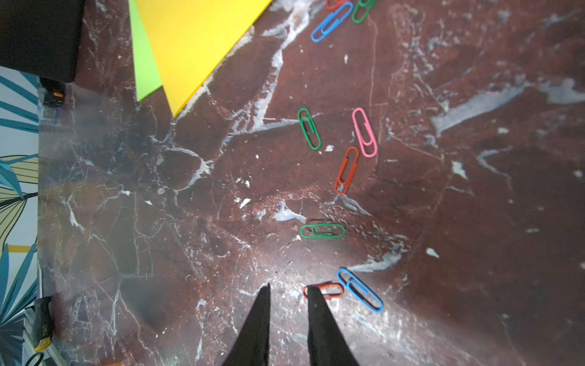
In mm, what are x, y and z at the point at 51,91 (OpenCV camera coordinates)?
(-418, -146, 362)

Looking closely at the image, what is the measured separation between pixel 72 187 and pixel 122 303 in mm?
228

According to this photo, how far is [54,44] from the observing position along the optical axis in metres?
0.317

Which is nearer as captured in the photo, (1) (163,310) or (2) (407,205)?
(2) (407,205)

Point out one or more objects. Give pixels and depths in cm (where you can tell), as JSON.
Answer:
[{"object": "red wire paperclip", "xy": [331, 290]}, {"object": "lime-green paper sheet", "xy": [144, 63], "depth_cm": 23.8}]

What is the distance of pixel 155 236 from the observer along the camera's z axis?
0.749 feet

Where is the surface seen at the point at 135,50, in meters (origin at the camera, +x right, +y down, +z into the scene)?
(-0.183, -0.146, 0.248)

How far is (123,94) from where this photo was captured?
26.5 cm

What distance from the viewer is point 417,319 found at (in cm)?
10.7

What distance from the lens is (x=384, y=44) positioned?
0.376 ft

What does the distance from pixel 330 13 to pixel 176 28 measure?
16.4cm

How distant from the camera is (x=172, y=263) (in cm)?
21.3

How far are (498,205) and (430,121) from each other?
46 mm

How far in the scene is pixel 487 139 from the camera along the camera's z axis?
94 millimetres

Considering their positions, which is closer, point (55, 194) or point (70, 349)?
point (70, 349)

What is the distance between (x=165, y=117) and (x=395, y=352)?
0.866ft

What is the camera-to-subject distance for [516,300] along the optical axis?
0.089 metres

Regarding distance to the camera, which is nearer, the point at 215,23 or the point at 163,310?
the point at 215,23
